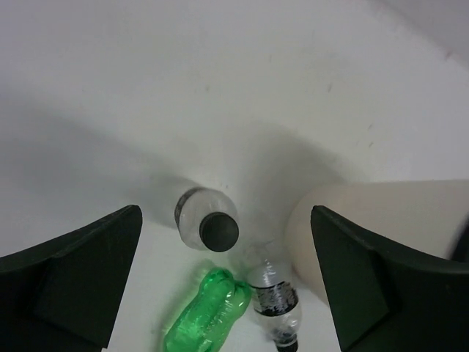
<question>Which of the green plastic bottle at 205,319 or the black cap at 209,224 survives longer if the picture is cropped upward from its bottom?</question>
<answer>the black cap</answer>
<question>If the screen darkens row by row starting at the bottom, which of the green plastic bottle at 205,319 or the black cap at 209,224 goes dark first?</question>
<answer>the green plastic bottle</answer>
